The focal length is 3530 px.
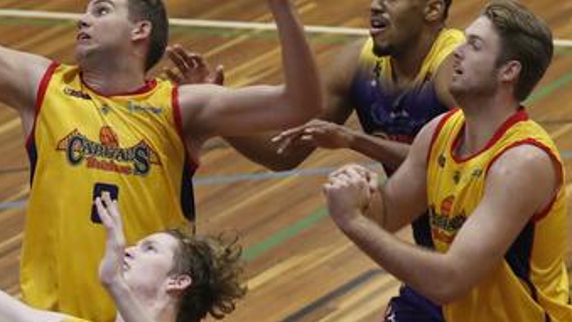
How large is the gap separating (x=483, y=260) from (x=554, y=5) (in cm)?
1080

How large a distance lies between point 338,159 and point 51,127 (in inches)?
255

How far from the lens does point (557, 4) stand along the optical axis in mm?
18964

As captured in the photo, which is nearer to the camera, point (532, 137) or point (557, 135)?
point (532, 137)

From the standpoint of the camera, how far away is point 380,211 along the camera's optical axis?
29.5 ft

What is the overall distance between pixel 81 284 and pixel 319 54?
8.66 m

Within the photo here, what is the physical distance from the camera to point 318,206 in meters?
15.3

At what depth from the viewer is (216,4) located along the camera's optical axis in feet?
66.1

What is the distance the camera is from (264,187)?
15769 millimetres

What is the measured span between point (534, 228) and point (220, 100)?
146 cm

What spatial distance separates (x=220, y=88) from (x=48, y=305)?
0.77 metres

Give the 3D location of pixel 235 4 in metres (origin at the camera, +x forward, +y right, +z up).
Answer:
(20.11, -0.29, 0.90)

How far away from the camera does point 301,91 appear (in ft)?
30.7

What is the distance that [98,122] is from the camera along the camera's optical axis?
9.73 m

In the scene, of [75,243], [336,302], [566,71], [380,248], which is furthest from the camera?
[566,71]

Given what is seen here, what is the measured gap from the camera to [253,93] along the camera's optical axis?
9594mm

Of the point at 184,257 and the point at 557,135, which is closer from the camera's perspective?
the point at 184,257

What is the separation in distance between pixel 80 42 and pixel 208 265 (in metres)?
1.81

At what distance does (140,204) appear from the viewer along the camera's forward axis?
9666 millimetres

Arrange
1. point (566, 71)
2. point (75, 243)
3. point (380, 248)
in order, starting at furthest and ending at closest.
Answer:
point (566, 71), point (75, 243), point (380, 248)

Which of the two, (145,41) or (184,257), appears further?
(145,41)

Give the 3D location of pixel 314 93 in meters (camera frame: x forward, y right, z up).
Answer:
(9.36, 0.08, 0.18)

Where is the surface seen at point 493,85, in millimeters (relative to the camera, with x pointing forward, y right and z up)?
(8701, 511, 187)
